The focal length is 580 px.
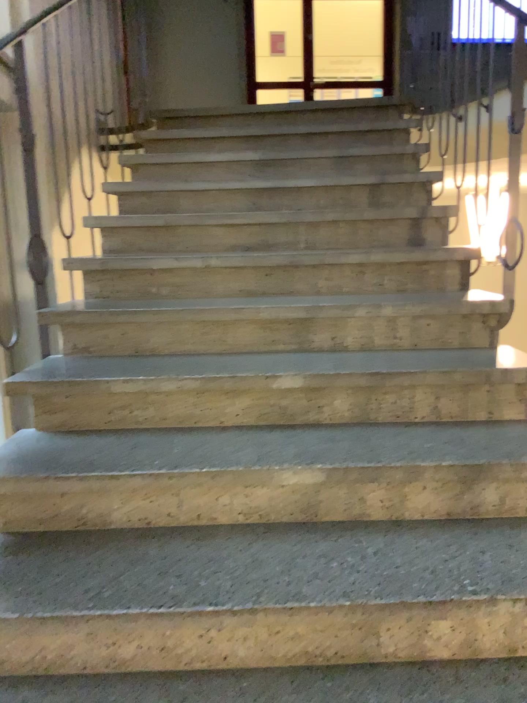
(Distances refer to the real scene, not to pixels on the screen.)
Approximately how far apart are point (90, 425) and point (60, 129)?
1911 millimetres

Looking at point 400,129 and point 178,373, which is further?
point 400,129

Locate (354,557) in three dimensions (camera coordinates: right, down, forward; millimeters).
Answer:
(209, 487, 1325)

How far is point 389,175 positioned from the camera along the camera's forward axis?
9.24 ft

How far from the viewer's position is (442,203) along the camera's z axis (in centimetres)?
260

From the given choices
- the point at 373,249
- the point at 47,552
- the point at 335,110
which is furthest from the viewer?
the point at 335,110

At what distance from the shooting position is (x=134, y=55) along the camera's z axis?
12.4ft

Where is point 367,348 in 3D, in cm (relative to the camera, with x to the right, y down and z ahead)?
(36, 2, 200)

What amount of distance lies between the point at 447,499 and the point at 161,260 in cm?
147

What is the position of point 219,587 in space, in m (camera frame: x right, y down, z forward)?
(-0.09, 0.51, 1.22)

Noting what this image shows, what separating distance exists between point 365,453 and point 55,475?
79cm

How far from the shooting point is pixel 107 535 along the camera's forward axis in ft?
4.79

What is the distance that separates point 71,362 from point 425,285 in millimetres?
1338

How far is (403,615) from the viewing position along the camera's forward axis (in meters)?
1.20

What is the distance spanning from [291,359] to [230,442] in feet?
1.31

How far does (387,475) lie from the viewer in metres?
1.46

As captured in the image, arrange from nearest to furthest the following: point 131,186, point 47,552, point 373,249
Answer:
point 47,552
point 373,249
point 131,186

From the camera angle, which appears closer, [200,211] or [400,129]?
[200,211]

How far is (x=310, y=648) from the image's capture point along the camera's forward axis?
1229mm

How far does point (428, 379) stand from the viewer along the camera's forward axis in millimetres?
1740

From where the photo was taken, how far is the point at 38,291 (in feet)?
9.21

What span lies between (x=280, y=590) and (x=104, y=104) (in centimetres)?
245

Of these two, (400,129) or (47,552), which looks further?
(400,129)
